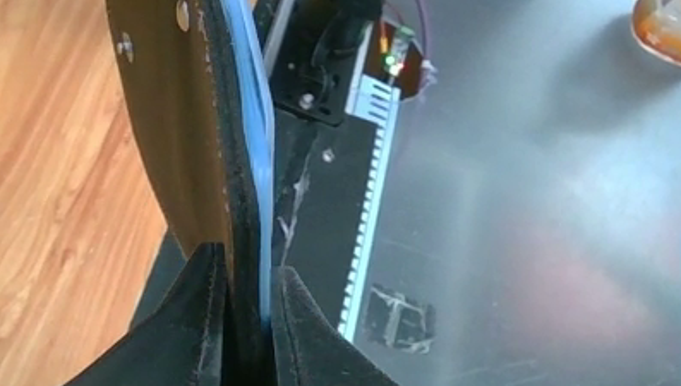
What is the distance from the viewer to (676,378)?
67.0 cm

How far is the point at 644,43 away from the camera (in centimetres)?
87.2

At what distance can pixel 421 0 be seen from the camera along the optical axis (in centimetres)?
76.1

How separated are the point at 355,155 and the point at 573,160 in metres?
0.236

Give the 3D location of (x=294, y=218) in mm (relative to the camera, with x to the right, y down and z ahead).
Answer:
(-38, 20, 580)

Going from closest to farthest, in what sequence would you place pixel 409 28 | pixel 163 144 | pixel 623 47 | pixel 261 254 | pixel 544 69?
pixel 261 254 → pixel 163 144 → pixel 409 28 → pixel 544 69 → pixel 623 47

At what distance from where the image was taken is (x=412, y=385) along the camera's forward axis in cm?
56.0

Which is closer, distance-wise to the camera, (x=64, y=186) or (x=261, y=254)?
(x=261, y=254)

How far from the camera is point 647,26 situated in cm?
85.5

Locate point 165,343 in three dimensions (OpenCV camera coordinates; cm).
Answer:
(-2.3, 2.0, 9.6)

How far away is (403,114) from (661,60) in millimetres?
366

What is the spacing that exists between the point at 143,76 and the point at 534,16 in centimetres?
72.5

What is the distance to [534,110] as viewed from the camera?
2.463 feet

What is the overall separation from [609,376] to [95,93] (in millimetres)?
478

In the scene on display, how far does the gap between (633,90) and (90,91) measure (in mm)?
574

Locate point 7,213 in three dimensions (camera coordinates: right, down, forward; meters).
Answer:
(-0.230, 0.014, 0.490)

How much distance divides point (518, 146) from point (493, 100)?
0.052m

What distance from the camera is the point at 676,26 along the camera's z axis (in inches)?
32.87

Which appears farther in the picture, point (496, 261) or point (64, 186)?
point (496, 261)

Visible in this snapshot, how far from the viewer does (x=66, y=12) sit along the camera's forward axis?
0.580 metres

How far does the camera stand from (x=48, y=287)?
0.480 metres

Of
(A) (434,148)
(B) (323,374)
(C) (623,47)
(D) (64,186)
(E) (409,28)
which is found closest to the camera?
(B) (323,374)

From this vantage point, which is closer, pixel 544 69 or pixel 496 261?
pixel 496 261
